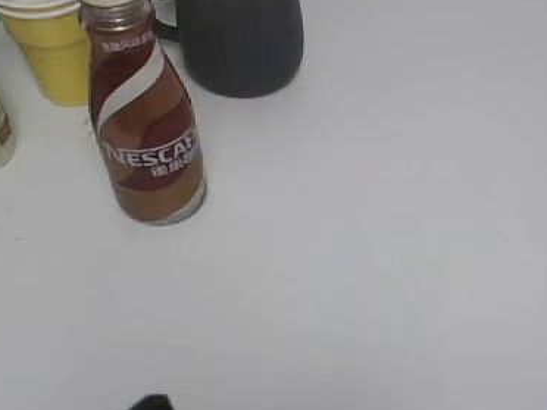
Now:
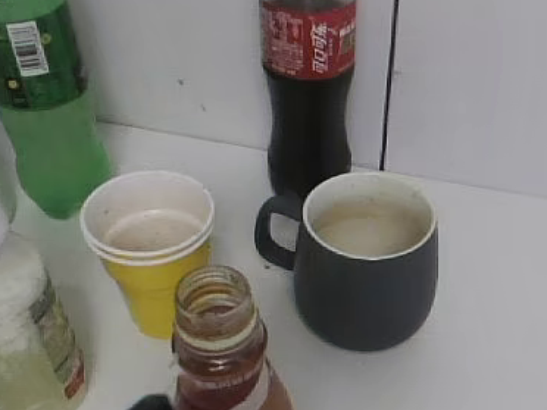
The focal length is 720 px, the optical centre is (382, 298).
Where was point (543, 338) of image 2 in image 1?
[400, 75]
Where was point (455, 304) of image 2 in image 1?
[325, 60]
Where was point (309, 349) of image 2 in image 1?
[204, 101]
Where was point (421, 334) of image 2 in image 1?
[297, 80]
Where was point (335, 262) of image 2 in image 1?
[211, 6]
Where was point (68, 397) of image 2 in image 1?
[0, 143]
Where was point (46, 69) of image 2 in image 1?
out of view
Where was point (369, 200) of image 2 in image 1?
out of view
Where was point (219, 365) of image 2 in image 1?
[119, 24]
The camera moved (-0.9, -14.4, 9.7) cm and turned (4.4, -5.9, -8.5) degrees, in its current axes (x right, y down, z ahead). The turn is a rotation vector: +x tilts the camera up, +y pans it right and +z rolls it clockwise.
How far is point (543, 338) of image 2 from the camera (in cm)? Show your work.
Same point in image 1: (400, 75)
Lens distortion: small
Corrected for the turn = (400, 75) rotated by (-4.4, 5.9, 8.5) degrees = (502, 143)
Disparity in y = 143 - 338 = -195 px
Pixels from centre = 143 - 298 = -155 px
Depth = (focal length * move down - pixels from centre * move ahead) / disparity = (720 * (-14.4) - (-155) * 9.7) / (-195) = (-10368 - (-1503.5)) / (-195) = -8864.5 / (-195) = 45.5 cm
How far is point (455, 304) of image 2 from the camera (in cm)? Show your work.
Same point in image 1: (325, 60)
Lens distortion: small
Corrected for the turn = (325, 60) rotated by (-4.4, 5.9, 8.5) degrees = (430, 120)
Disparity in y = 120 - 304 = -184 px
Pixels from centre = 120 - 298 = -178 px
Depth = (focal length * move down - pixels from centre * move ahead) / disparity = (720 * (-14.4) - (-178) * 9.7) / (-184) = (-10368 - (-1726.6)) / (-184) = -8641.4 / (-184) = 47.0 cm
